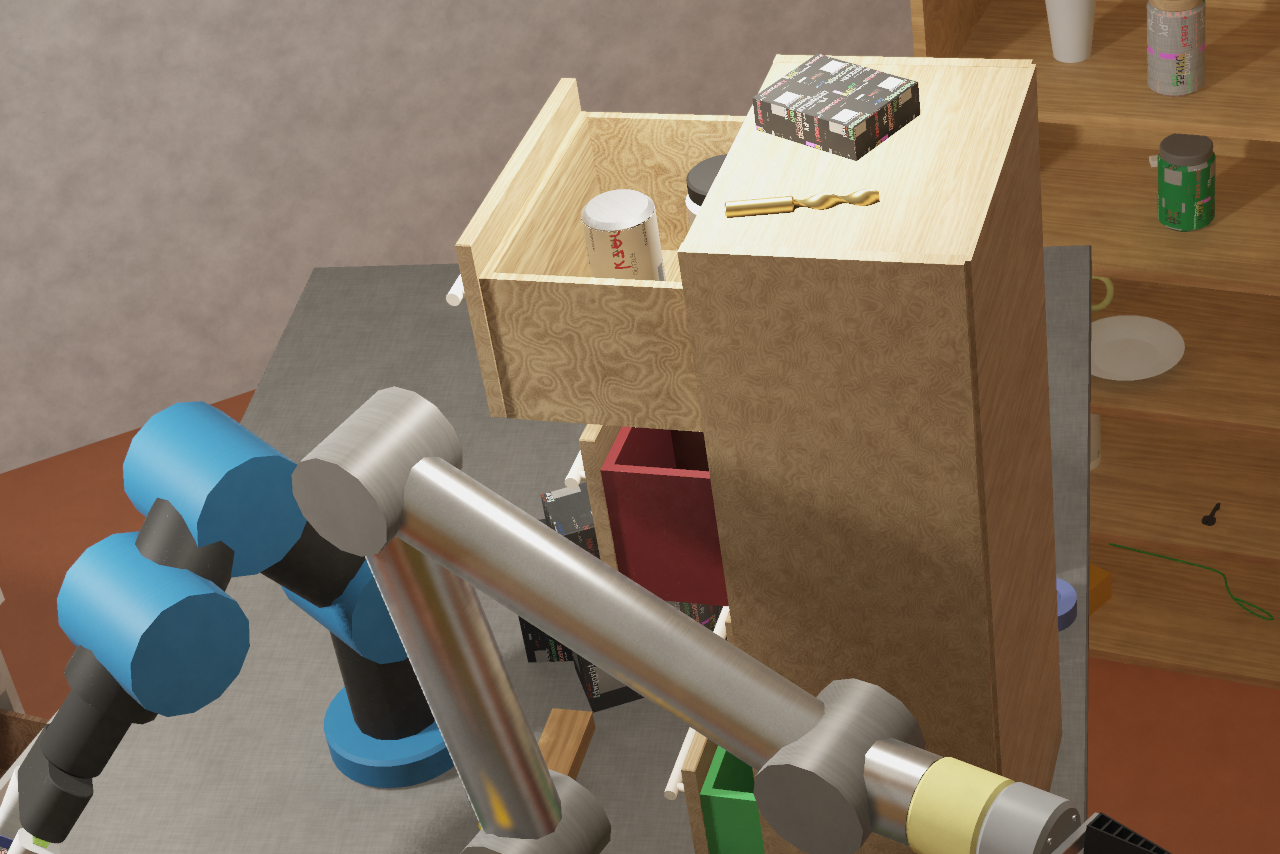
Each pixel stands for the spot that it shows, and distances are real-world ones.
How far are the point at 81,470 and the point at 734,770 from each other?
253.8 centimetres

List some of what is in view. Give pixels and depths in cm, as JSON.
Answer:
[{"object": "box", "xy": [837, 106], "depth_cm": 165.7}]

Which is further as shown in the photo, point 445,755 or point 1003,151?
point 445,755

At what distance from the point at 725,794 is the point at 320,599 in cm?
39.6

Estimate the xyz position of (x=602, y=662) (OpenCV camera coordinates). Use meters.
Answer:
(-0.026, 0.160, 1.625)

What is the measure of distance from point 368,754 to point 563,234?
597 millimetres

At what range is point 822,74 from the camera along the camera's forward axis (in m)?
1.698

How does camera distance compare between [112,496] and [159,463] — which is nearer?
[159,463]

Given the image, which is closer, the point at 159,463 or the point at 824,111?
the point at 824,111

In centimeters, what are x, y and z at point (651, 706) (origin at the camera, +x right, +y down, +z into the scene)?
(1.1, 25.9, 221.3)

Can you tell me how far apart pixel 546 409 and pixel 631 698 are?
0.564 metres

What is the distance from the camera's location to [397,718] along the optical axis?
7.076ft

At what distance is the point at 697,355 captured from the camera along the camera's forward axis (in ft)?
5.350

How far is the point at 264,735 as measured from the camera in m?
2.252

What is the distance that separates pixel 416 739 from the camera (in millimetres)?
2168

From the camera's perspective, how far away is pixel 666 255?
1.886m

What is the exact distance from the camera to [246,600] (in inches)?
95.28

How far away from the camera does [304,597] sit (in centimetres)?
205.9
